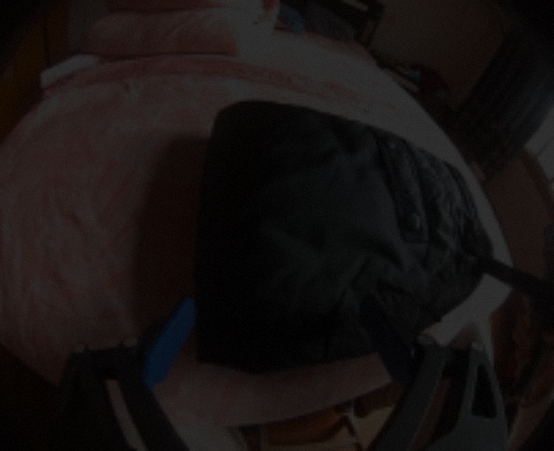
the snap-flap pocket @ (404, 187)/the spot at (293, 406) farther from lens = the snap-flap pocket @ (404, 187)
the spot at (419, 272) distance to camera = 14.6 cm
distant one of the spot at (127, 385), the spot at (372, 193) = the spot at (372, 193)
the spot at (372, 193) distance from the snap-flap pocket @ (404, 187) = 4.3 cm
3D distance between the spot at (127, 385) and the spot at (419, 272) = 19.8 cm
